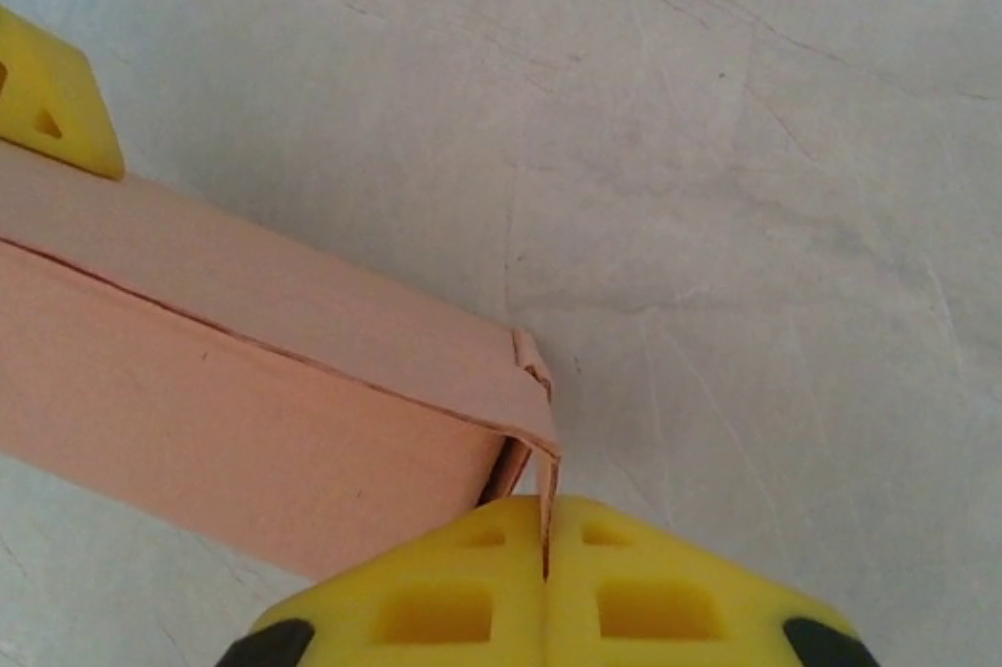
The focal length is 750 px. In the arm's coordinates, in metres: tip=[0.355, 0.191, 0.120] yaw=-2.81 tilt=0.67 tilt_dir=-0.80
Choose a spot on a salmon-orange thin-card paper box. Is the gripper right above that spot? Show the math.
Salmon-orange thin-card paper box: at (52, 358)
Spot straight below the gripper: (677, 447)
Offset right in the picture ~ -0.061 m
Offset up in the picture ~ 0.022 m
Picture right, in the arm's axes = (cos(yaw), sin(yaw)) = (cos(-2.81), sin(-2.81)) = (-0.946, -0.326)
Picture up, in the arm's axes = (-sin(yaw), cos(yaw)) = (0.326, -0.946)
Move = offset right * picture right + offset up * picture up = -0.061 * (-0.946, -0.326) + 0.022 * (0.326, -0.946) = (0.065, -0.001) m
Target = tip + move = (0.355, 0.191) + (0.065, -0.001) = (0.420, 0.190) m
Length of the move = sqrt(0.065**2 + (-0.001)**2) = 0.065 m
Lined up (within 0.02 m)? 0.065 >= 0.02, so no
